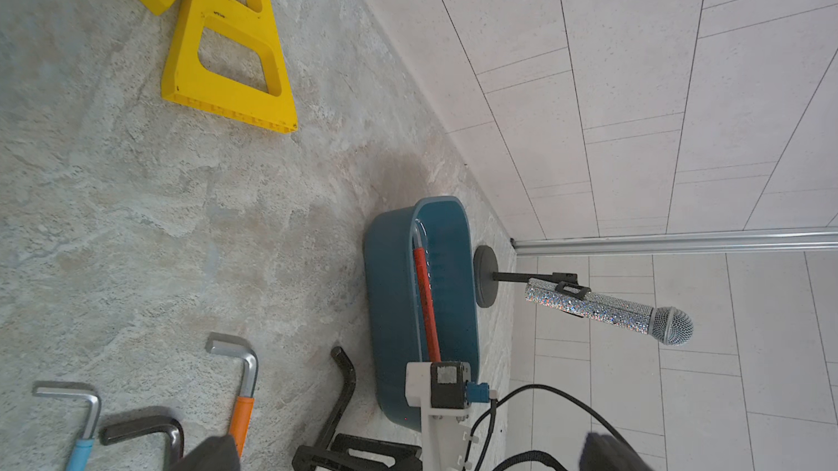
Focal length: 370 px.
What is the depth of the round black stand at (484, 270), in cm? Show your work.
True size ≈ 10.8 cm
Opposite edges: (484, 245), (486, 307)
Apparent size = √((486 − 484)² + (307 − 245)²) = 62 px
Depth = focal length × true size / apparent size = 370 × 10.8 / 62 = 64.5 cm
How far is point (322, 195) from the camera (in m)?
0.340
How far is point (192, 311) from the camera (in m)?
0.234
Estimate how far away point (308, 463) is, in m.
0.284
